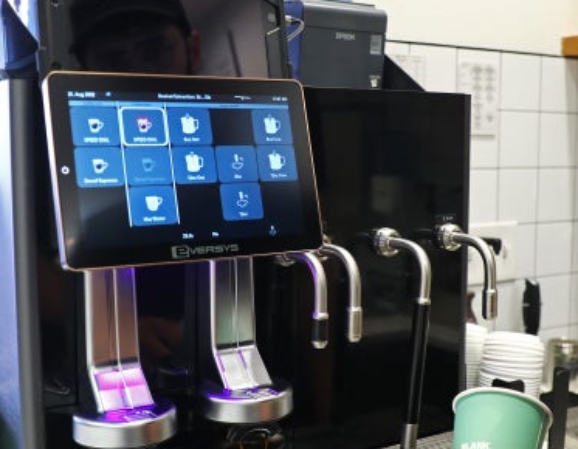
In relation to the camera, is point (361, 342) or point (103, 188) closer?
point (103, 188)

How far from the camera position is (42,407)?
77cm

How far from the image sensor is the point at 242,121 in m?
0.83

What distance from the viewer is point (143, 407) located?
78cm

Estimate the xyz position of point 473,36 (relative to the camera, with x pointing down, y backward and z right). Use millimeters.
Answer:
(-346, -1539, 338)

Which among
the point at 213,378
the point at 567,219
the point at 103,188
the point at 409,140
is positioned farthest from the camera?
the point at 567,219

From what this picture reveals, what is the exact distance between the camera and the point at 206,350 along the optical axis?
86 centimetres

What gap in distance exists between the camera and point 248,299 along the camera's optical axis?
87cm

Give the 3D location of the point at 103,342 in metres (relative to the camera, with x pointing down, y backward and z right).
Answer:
(0.11, -0.79, -0.18)

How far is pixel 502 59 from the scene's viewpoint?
1586mm

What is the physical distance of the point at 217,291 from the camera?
2.79ft

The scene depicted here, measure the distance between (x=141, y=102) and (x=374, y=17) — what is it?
1.65ft

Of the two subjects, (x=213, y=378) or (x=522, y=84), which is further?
(x=522, y=84)

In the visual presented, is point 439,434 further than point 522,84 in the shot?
No

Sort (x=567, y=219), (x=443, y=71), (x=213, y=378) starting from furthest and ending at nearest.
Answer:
1. (x=567, y=219)
2. (x=443, y=71)
3. (x=213, y=378)

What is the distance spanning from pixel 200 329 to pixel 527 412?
0.33 meters

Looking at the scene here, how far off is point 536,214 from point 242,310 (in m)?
1.00

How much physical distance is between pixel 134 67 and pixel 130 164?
139 millimetres

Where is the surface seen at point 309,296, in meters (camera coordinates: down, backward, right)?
(0.08, -0.94, 0.02)

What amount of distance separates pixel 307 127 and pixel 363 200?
0.13m

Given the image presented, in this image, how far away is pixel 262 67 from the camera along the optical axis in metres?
0.93

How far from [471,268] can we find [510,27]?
1.56 ft

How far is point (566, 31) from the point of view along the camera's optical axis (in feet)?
5.59
